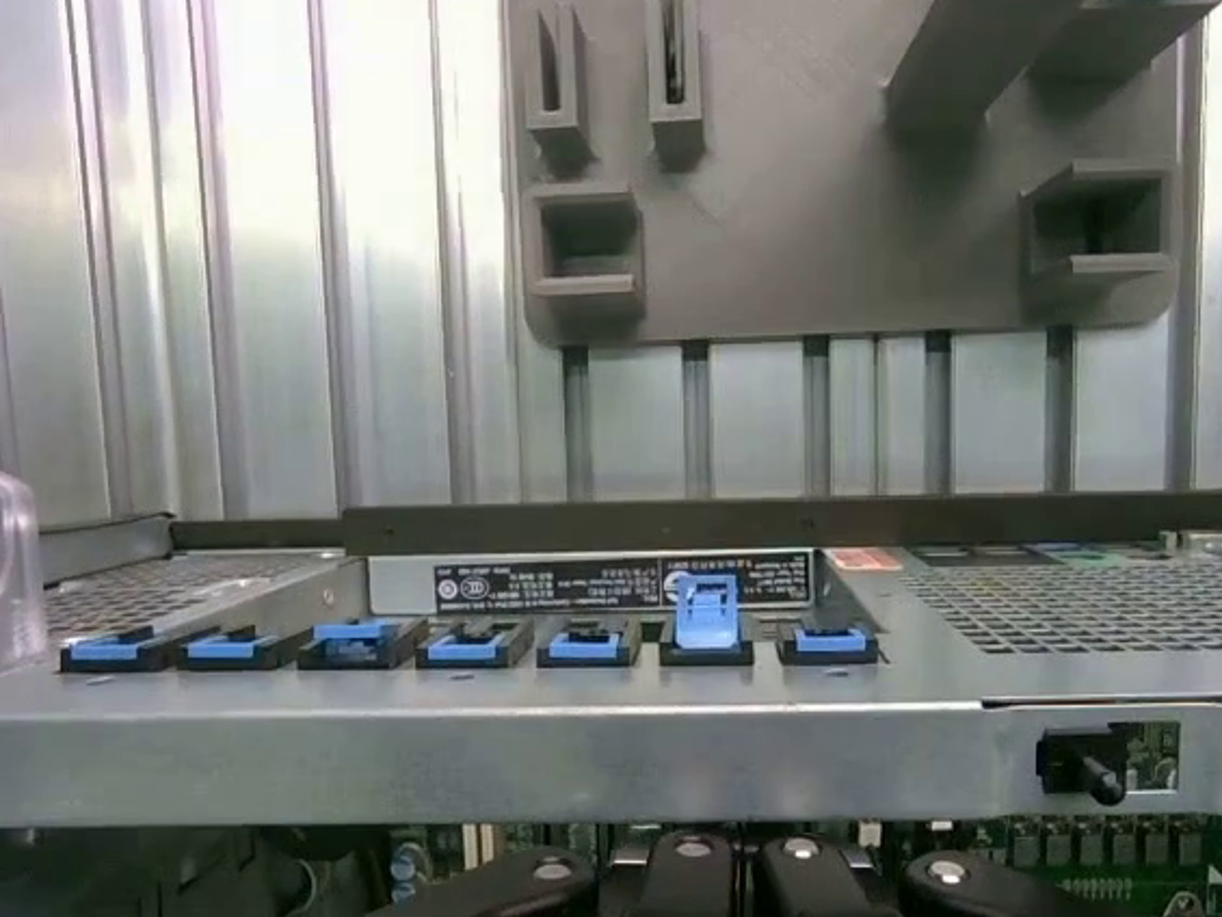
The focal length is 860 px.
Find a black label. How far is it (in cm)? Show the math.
Pixel: (565, 585)
Edge pixels: (435, 588), (809, 578)
Size in pixels = √((809 − 435)² + (588 − 578)²) = 374 px
Real size ≈ 11.9 cm
Distance from the camera = focal length × real size / size in pixels = 860 × 11.9 / 374 = 27.4 cm
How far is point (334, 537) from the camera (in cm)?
28.3
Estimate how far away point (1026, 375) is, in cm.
27.9
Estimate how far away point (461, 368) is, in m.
0.28
